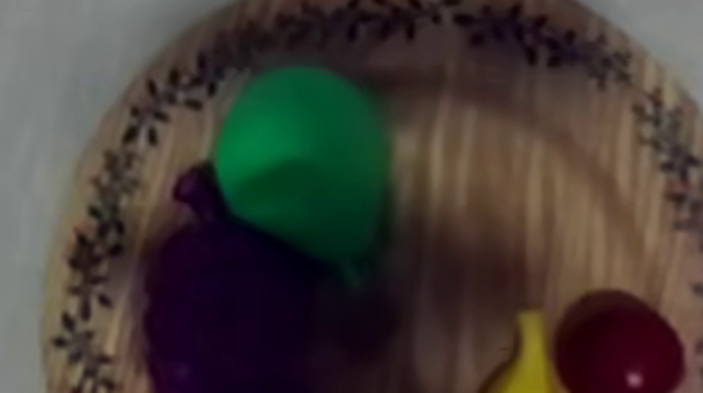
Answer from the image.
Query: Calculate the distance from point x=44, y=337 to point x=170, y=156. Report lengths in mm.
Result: 99mm
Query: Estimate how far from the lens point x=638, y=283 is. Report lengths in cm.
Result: 34.8cm
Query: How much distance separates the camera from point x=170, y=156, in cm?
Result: 37.0cm
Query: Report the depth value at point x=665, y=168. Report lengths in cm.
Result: 34.4cm
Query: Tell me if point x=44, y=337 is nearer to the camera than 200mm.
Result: No
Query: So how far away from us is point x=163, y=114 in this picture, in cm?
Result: 36.9cm
